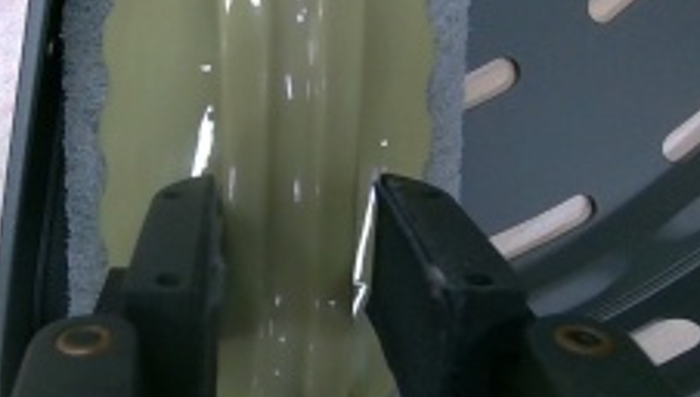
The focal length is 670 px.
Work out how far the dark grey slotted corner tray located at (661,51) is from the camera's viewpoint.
17.6 cm
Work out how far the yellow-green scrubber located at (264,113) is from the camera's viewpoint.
9.3 cm
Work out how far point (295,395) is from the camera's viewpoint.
9.8 cm
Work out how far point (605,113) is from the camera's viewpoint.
17.6 cm
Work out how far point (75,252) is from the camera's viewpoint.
12.9 cm
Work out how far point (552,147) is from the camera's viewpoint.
17.5 cm
